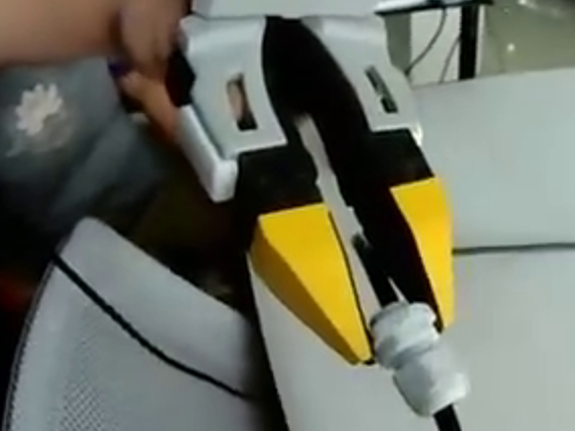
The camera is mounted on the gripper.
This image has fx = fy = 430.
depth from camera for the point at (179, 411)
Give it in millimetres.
261 mm

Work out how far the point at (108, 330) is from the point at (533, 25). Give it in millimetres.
3567 mm

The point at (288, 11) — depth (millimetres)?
150 mm

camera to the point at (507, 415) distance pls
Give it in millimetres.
244 mm

